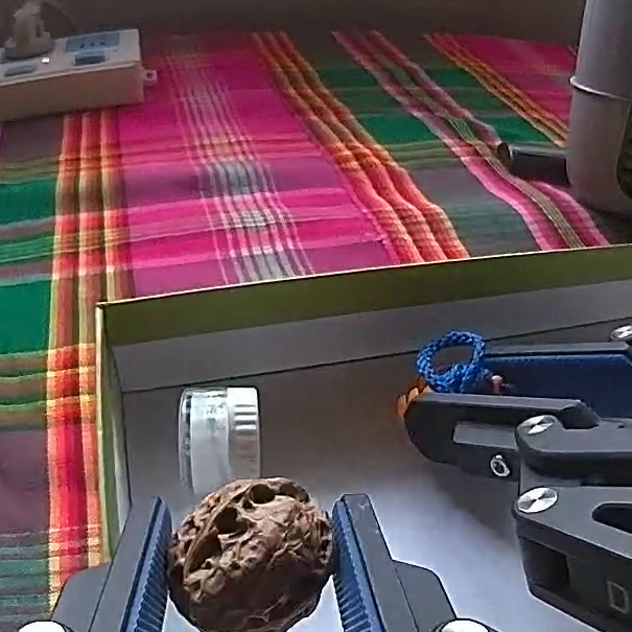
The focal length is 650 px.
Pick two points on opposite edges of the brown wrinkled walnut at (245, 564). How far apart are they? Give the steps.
Real size ≈ 3.0 cm
Opposite edges: (182, 613), (317, 509)
Apparent size = √((317 - 182)² + (613 - 509)²) = 170 px
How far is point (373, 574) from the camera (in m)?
0.093
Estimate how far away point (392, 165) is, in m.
0.293
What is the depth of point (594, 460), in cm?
10.1
